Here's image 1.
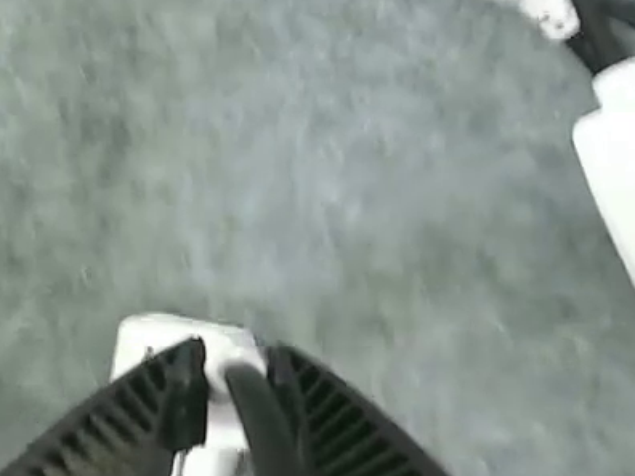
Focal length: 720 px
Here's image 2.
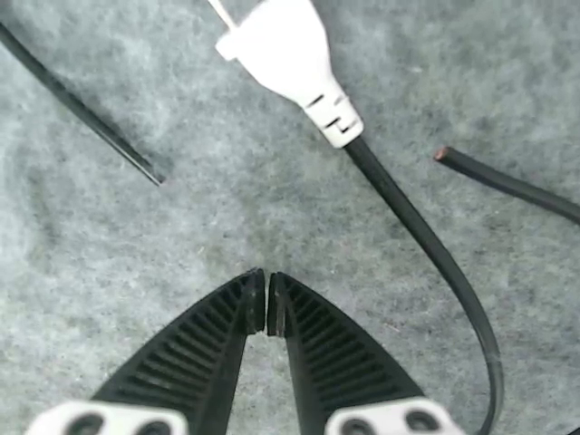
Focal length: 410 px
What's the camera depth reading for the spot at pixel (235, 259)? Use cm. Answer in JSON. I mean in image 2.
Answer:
{"answer_cm": 12.3}
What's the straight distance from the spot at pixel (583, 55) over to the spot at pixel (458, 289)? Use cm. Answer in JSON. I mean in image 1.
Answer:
{"answer_cm": 6.5}
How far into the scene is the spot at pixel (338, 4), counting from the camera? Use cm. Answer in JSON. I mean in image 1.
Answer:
{"answer_cm": 19.2}
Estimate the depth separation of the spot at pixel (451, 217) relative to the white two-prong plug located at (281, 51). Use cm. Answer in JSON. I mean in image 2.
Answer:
{"answer_cm": 2.6}
